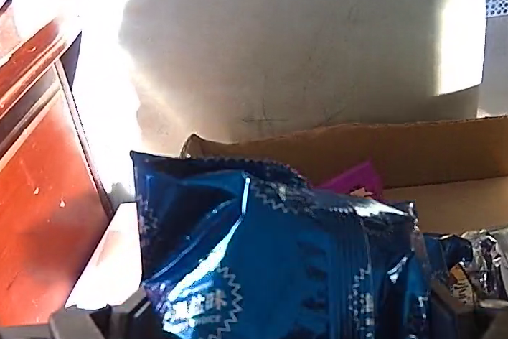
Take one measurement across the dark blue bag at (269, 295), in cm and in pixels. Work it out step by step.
Real span ~ 6.2 cm
Edge pixels: (146, 294), (429, 298)
Apparent span = sqrt((429 - 146)**2 + (298 - 294)**2) = 283 px
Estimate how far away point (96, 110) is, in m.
0.407
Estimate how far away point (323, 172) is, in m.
0.390
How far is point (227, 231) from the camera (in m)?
0.108
